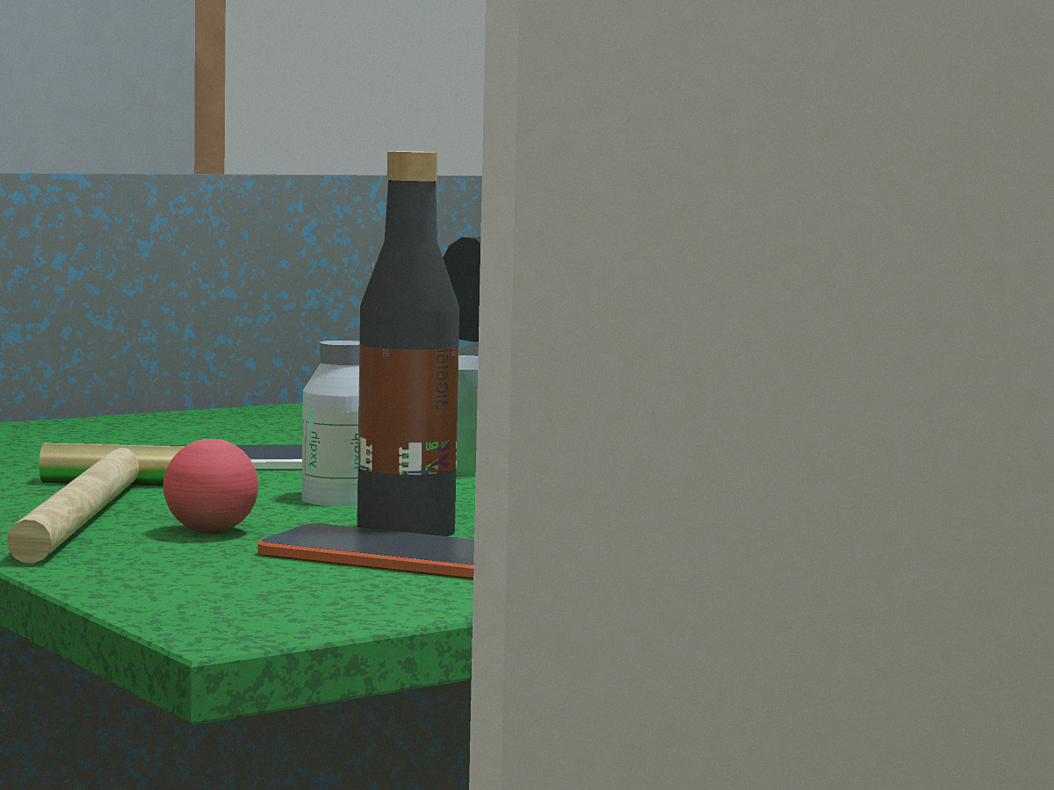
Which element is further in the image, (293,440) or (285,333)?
(285,333)

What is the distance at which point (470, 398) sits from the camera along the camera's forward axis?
1.504 m

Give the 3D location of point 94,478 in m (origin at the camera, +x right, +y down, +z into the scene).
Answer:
(-0.268, 0.052, 1.332)

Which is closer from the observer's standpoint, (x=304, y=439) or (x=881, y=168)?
(x=881, y=168)

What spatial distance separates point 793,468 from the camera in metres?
0.840

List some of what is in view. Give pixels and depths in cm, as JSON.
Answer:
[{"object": "phone", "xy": [373, 549], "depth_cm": 121.4}, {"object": "ball", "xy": [211, 485], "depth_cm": 126.4}]

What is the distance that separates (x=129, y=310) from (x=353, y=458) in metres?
0.481

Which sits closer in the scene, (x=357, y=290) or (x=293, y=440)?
(x=293, y=440)

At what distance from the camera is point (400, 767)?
2023mm

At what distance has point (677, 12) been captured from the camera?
0.779m

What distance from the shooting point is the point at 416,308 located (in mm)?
1269

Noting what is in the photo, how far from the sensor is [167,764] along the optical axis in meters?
1.875

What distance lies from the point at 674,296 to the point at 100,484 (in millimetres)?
631

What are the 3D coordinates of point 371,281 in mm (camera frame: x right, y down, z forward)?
(-93, -68, 1287)

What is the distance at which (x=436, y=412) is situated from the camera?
128.1 centimetres

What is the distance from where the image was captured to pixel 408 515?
1.284 m

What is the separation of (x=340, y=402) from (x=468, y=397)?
0.143 metres

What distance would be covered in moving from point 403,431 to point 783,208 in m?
0.496
